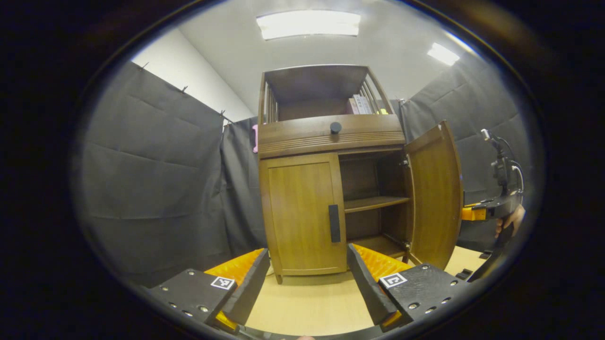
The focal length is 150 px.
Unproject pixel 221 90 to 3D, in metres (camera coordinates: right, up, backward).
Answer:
(-1.261, 1.459, -1.805)

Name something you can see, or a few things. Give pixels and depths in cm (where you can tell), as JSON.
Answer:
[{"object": "wooden shoe cabinet", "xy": [330, 136], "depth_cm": 54.3}, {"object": "dark vertical handle", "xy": [334, 222], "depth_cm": 48.0}, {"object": "inner shelf", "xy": [373, 203]}]

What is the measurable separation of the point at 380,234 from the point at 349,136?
698 mm

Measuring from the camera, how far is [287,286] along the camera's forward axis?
0.49 meters

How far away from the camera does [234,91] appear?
227.6cm

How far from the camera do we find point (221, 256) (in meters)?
0.94

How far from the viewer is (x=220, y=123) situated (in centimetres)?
143.5

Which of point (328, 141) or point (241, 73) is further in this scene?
point (241, 73)

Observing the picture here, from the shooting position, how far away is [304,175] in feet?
1.72

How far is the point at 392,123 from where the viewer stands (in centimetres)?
52.9

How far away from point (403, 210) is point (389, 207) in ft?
0.52

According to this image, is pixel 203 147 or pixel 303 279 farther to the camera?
pixel 203 147

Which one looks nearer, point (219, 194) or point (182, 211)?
point (182, 211)

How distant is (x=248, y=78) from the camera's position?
2.01 meters

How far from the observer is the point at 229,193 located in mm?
1268

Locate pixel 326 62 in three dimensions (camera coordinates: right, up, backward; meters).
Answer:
(0.380, 1.963, -1.755)

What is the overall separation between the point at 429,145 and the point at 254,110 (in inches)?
131.44

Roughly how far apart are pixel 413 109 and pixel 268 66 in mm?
2153
